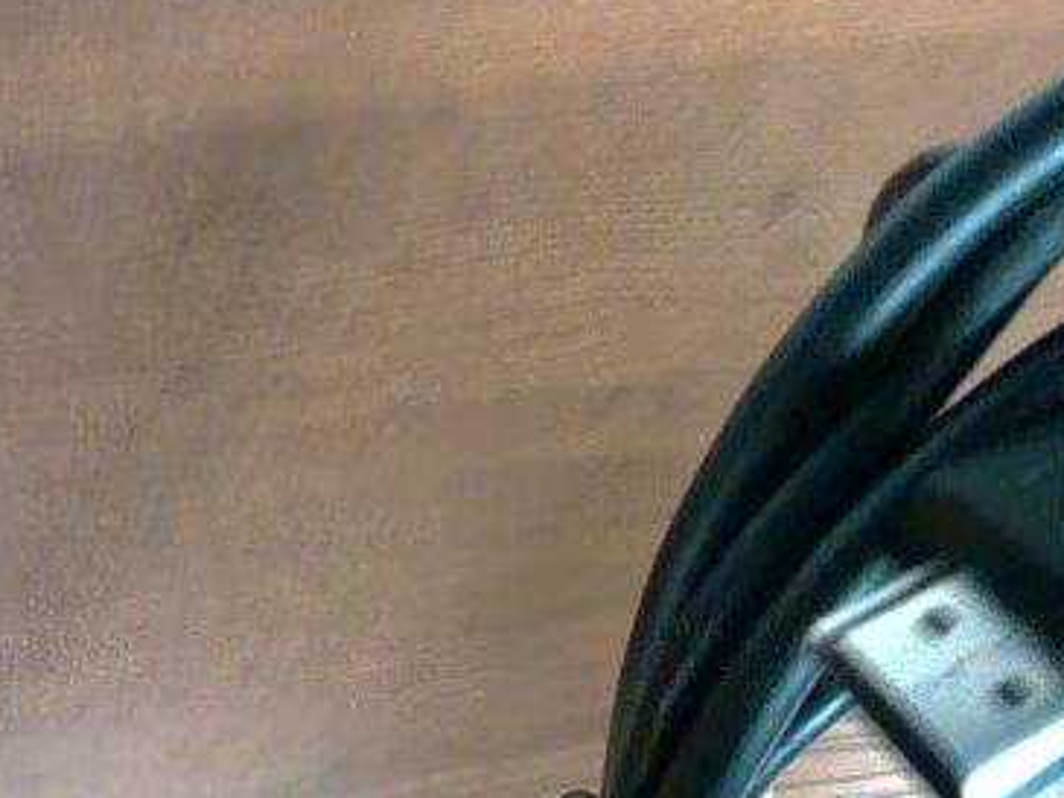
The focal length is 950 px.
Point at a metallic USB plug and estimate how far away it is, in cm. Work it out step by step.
Location: (1007, 700)
Opposite edges: (888, 587), (1061, 791)
Size in the image = sqrt((1061 - 888)^2 + (791 - 587)^2) = 267 px
Actual size: about 1.8 cm
Depth = focal length * actual size / size in the image = 950 * 1.8 / 267 = 6.4 cm
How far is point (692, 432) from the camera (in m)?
0.33
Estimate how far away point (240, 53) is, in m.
0.32
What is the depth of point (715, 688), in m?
0.08
